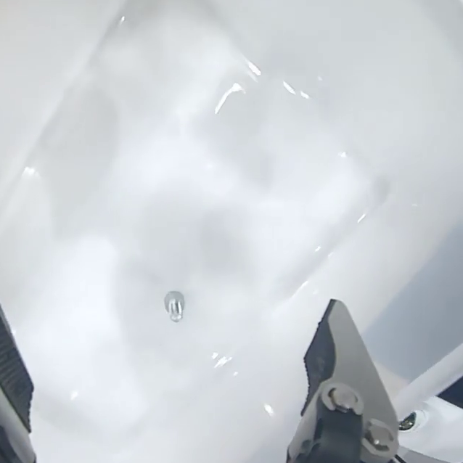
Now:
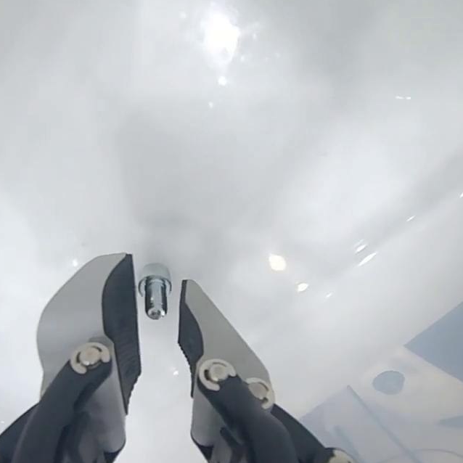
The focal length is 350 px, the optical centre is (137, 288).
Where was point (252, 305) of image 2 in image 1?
[235, 319]
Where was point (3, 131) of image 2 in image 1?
[80, 221]
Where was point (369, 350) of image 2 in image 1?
hidden
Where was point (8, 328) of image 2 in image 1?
[74, 343]
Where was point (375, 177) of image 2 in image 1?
[295, 231]
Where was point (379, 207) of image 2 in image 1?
[303, 249]
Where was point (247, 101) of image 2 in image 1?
[213, 197]
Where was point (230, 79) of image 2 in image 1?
[202, 187]
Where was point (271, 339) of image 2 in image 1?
[253, 344]
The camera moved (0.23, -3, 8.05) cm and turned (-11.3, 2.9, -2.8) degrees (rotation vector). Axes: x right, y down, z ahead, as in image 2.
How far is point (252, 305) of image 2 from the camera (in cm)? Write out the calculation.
Same point in image 1: (235, 319)
Lens distortion: small
Without the rotation = (235, 319) rotated by (11.3, -2.9, 2.8) degrees = (216, 254)
Disparity in y = 254 − 305 = -51 px
Pixels from centre = 254 − 288 = -34 px
Depth = (focal length × move down − pixels from centre × move ahead) ÷ disparity = (350 × (-3) − (-34) × 8.05) ÷ (-51) = (-1050 − (-273.7)) ÷ (-51) = -776.3 ÷ (-51) = 15.2 cm
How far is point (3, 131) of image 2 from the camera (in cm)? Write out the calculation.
Same point in image 1: (80, 221)
Lens distortion: small
Without the rotation = (80, 221) rotated by (11.3, -2.9, 2.8) degrees = (63, 141)
Disparity in x = 63 − 3 = 60 px
Pixels from centre = 63 − 137 = -74 px
Depth = (focal length × move right − pixels from centre × move ahead) ÷ disparity = (350 × 0.23 − (-74) × 8.05) ÷ 60 = (80.5 − (-595.7)) ÷ 60 = 676.2 ÷ 60 = 11.3 cm
